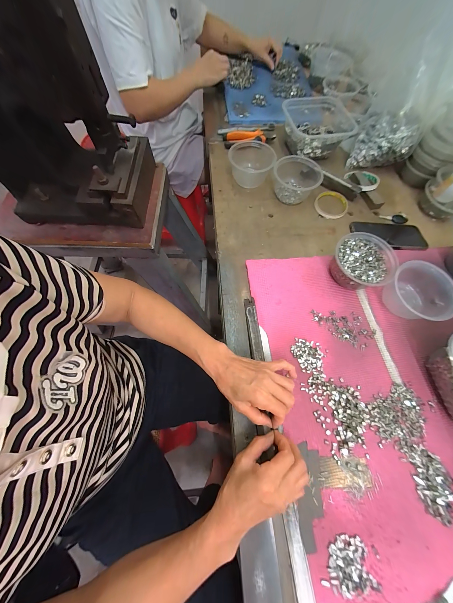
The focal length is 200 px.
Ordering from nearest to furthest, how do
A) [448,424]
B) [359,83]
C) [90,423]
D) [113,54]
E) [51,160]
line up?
[90,423] → [448,424] → [51,160] → [113,54] → [359,83]

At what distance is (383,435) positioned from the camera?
0.318m

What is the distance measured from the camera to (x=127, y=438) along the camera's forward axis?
364 mm

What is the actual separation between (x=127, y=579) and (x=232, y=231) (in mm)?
559

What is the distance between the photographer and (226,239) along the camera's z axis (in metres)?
0.462

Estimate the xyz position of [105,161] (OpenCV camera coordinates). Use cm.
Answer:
(-26.5, -30.5, 43.6)

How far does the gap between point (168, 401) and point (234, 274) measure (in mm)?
340

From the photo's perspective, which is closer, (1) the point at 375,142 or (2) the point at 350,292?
(2) the point at 350,292

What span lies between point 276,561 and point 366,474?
0.563 feet

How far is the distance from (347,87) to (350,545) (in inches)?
46.74

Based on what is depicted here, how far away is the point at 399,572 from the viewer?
10.30 inches

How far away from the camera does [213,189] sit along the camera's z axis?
51.2cm

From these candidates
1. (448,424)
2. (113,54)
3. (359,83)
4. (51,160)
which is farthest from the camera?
(359,83)

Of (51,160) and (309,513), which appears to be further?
(51,160)

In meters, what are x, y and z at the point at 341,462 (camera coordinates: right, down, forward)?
(0.174, 0.244, 0.302)

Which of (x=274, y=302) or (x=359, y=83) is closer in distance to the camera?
(x=274, y=302)

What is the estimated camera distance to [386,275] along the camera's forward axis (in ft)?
1.228

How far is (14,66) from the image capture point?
0.273 metres

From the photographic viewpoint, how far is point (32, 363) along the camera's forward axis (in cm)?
19.4

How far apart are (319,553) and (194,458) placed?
748 millimetres

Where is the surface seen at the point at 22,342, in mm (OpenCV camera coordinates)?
(-190, 38, 185)

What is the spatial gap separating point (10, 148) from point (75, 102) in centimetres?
18.3

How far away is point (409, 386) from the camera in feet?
1.141
